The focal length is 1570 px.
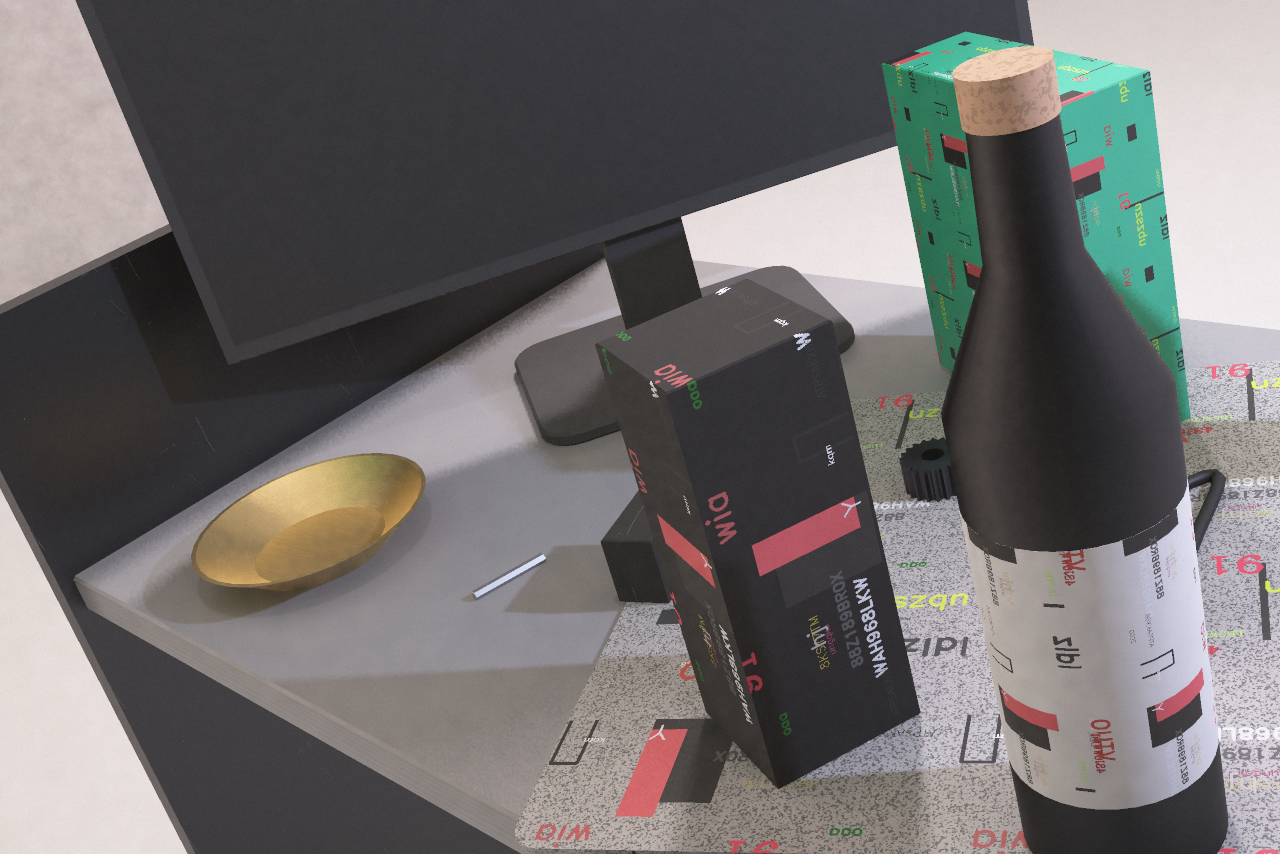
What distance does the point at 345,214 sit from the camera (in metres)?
1.003

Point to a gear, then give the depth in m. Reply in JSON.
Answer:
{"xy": [928, 471], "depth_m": 0.830}

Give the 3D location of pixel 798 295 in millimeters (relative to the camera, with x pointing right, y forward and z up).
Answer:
(112, 1110, 93)

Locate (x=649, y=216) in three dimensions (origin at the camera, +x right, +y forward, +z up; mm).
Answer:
(6, 1047, 141)

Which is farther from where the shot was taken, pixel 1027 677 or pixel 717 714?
pixel 717 714

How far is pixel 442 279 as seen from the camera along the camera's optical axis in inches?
40.72

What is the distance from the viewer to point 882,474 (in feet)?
2.874

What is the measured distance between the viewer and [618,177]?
103.2 centimetres

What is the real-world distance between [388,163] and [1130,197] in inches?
18.17

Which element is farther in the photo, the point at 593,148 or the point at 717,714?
the point at 593,148

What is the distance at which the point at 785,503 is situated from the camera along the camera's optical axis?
2.036ft

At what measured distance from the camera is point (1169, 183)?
2878mm

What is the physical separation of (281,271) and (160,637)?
0.796 feet

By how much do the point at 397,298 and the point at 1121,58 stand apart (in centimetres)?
294.7

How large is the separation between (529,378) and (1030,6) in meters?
3.435

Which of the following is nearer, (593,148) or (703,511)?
(703,511)

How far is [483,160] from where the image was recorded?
3.308ft

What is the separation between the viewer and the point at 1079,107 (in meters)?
0.751
